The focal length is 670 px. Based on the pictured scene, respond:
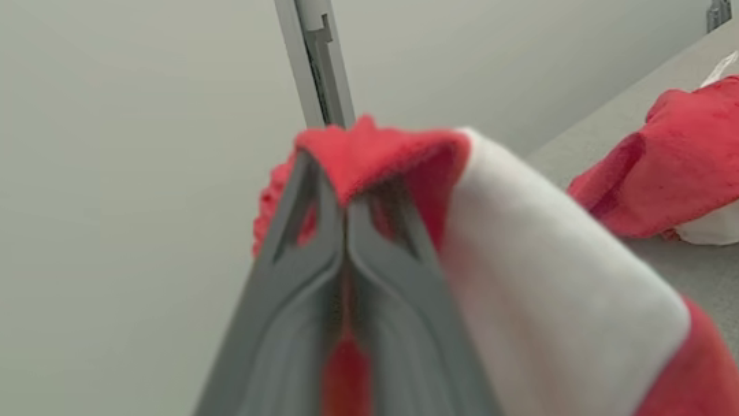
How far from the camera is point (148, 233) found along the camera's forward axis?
0.683m

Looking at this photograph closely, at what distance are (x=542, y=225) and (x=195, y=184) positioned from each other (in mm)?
648

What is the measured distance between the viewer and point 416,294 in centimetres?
7.4

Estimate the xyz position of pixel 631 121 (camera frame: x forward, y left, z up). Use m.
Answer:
(0.677, -0.269, 0.089)

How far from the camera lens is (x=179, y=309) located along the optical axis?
732 millimetres

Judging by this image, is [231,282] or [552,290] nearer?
[552,290]

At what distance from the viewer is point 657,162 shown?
436mm

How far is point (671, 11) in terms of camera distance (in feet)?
4.339

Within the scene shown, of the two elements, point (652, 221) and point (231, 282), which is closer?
point (652, 221)

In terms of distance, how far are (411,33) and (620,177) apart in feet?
1.496

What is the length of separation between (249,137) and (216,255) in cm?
13.4

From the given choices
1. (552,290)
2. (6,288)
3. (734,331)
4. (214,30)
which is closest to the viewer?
(552,290)

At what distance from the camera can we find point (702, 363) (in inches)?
3.74

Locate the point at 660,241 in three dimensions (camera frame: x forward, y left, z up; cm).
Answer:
(49.7, -21.4, -2.4)

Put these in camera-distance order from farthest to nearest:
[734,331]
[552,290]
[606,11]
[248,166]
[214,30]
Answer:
[606,11], [248,166], [214,30], [734,331], [552,290]

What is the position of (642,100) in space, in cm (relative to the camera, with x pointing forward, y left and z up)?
(72.9, -30.3, 11.9)

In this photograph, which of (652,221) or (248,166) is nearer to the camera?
(652,221)

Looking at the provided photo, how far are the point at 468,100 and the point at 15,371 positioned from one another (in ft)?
2.164

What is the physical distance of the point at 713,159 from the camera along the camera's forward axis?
1.341 feet

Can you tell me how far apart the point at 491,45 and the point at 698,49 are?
284 mm

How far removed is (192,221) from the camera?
0.713 m

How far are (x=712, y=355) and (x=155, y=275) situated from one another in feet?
2.173

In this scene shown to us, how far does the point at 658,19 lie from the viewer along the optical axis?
1299mm
